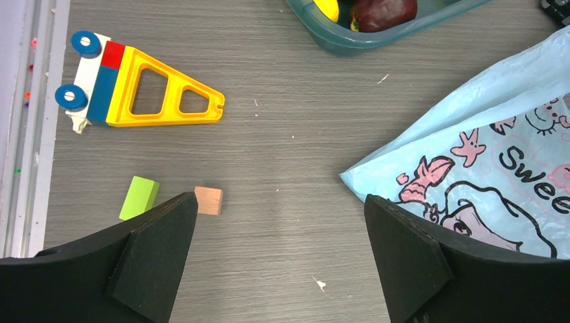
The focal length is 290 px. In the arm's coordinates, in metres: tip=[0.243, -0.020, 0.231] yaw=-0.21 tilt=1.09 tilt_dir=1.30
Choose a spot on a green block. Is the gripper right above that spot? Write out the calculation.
Green block: pixel (139, 196)
Where the gripper would land: (261, 214)
Gap right in the picture: about -0.140 m
Gap up in the picture: about 0.017 m
Picture right, in the arm's axes = (cos(yaw), sin(yaw)) = (cos(-0.21), sin(-0.21)) = (0.978, -0.208)
Picture up, in the arm's axes = (-sin(yaw), cos(yaw)) = (0.208, 0.978)
Move = gap right * picture right + gap up * picture up = -0.140 * (0.978, -0.208) + 0.017 * (0.208, 0.978) = (-0.133, 0.046) m
New position = tip + move = (0.243, -0.020) + (-0.133, 0.046) = (0.110, 0.026) m
Length of the move = sqrt((-0.133)^2 + 0.046^2) = 0.141 m
Lined up (within 0.02 m)? 0.141 >= 0.02, so no
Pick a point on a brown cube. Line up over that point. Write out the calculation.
Brown cube: pixel (209, 199)
Where the gripper would land: (261, 214)
Gap right in the picture: about -0.062 m
Gap up in the picture: about 0.016 m
Picture right, in the arm's axes = (cos(yaw), sin(yaw)) = (cos(-0.21), sin(-0.21)) = (0.978, -0.208)
Picture up, in the arm's axes = (-sin(yaw), cos(yaw)) = (0.208, 0.978)
Move = gap right * picture right + gap up * picture up = -0.062 * (0.978, -0.208) + 0.016 * (0.208, 0.978) = (-0.057, 0.029) m
New position = tip + move = (0.243, -0.020) + (-0.057, 0.029) = (0.186, 0.009) m
Length of the move = sqrt((-0.057)^2 + 0.029^2) = 0.064 m
Lined up to begin with (within 0.02 m)? 0.064 >= 0.02, so no
